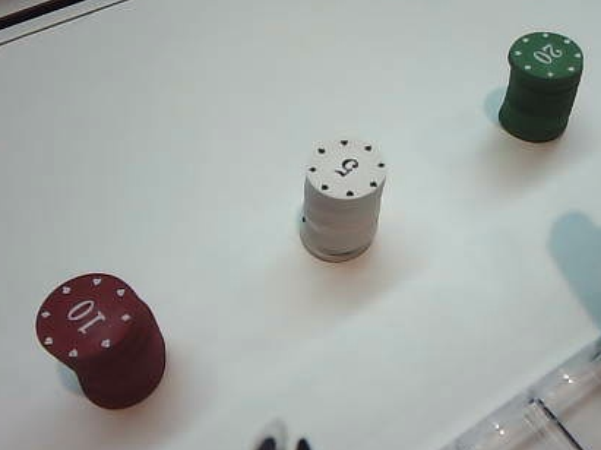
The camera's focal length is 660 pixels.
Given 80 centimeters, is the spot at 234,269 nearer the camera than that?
yes
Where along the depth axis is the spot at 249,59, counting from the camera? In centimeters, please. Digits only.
43.6
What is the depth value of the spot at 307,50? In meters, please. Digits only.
0.438
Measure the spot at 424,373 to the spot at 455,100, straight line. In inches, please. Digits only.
7.1
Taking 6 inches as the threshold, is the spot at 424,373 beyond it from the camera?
yes
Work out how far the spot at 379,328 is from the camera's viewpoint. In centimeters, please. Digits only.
31.8
